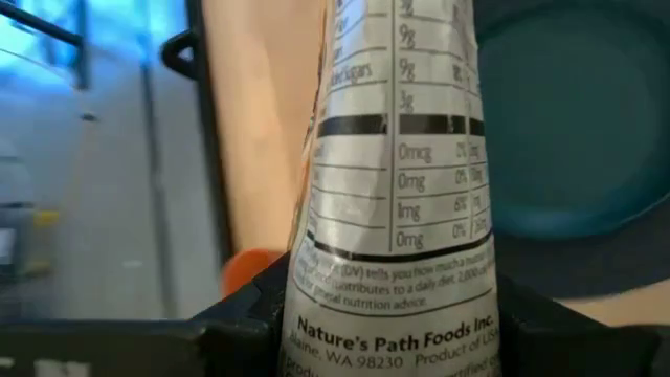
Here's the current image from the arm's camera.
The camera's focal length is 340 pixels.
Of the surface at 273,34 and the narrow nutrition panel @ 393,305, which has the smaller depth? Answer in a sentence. When the surface at 273,34 and the narrow nutrition panel @ 393,305 are compared by distance to the camera, the closer is the narrow nutrition panel @ 393,305.
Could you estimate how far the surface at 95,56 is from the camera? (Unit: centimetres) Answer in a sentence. Looking through the camera, the surface at 95,56 is about 242.5 centimetres away.
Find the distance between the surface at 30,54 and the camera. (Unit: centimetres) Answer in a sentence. From the lens, the surface at 30,54 is about 284.3 centimetres away.
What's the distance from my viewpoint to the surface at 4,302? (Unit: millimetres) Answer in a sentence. In this image, the depth of the surface at 4,302 is roughly 2404 millimetres.
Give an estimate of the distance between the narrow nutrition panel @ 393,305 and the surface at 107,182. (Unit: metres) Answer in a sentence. The 3D distance between the narrow nutrition panel @ 393,305 and the surface at 107,182 comes to 2.514 metres.
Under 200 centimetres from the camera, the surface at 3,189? No
